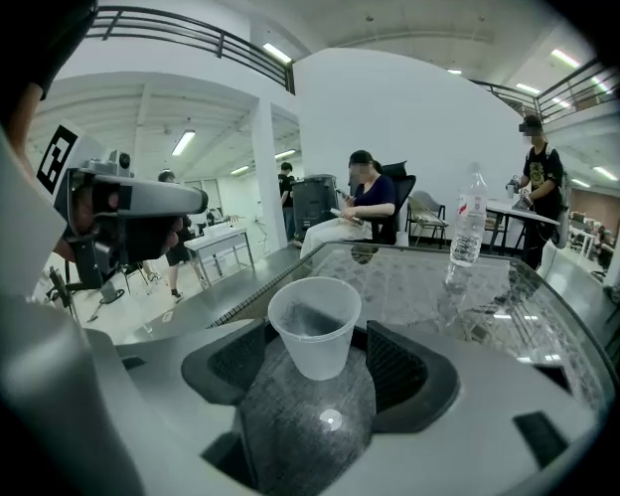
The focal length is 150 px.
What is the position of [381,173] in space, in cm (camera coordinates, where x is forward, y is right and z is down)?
(106.8, 56.9, -60.0)

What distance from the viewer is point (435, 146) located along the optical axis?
1.455 meters

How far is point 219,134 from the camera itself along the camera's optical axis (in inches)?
102.52

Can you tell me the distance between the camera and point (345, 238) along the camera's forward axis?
103.7 cm

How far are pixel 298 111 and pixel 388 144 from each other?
1681 millimetres

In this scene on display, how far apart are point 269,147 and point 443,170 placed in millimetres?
2464

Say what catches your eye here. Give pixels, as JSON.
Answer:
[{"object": "cup", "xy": [313, 337]}]

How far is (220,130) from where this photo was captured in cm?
244.5

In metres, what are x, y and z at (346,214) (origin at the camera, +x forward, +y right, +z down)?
(0.999, 0.248, -0.232)

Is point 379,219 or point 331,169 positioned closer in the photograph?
point 379,219

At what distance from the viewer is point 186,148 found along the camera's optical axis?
266.3 centimetres

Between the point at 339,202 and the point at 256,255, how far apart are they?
6.613 feet

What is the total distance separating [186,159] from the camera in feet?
10.818

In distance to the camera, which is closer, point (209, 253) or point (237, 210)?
point (209, 253)

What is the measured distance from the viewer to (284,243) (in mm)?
2393

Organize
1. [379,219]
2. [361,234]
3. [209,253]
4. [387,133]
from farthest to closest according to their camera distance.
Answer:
1. [387,133]
2. [209,253]
3. [361,234]
4. [379,219]

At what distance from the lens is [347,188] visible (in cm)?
227.2

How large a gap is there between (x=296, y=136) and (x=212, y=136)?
2.135 metres
